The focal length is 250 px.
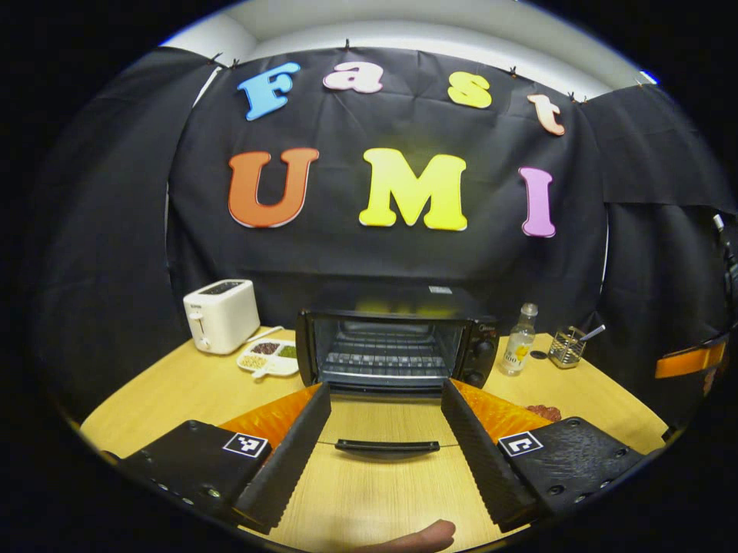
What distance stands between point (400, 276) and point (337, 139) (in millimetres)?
569

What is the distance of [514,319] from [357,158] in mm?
877

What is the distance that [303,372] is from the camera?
399 mm

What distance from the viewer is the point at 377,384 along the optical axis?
0.409m

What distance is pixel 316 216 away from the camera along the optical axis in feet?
2.444

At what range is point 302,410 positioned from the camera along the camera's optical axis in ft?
0.346

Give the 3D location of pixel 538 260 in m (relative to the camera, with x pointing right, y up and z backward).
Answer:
(0.638, 0.072, -0.768)

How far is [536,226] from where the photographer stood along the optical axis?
29.29 inches

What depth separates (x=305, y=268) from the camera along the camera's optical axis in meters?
0.761

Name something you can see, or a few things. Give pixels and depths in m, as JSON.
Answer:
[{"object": "door handle", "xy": [387, 445], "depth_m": 0.247}, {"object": "black electric oven", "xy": [395, 345], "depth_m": 0.542}]

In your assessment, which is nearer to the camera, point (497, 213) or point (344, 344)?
point (344, 344)

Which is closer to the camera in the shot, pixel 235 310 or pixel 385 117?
pixel 235 310

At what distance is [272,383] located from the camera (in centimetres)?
43.9

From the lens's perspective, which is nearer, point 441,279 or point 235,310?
point 235,310

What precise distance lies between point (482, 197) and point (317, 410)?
2.837 ft

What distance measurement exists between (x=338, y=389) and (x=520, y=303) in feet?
2.472

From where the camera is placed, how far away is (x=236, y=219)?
722 millimetres

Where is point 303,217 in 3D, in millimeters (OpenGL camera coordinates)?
(-211, 211, -741)
